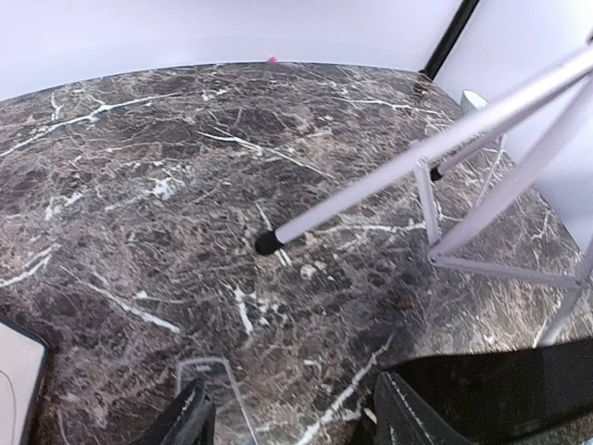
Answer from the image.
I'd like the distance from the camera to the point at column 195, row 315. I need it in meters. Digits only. 0.232
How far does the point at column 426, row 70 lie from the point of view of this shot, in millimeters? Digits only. 767
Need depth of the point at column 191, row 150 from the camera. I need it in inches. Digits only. 13.1
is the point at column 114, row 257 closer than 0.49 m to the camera yes
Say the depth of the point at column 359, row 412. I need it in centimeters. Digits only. 21.7
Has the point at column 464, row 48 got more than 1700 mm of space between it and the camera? no
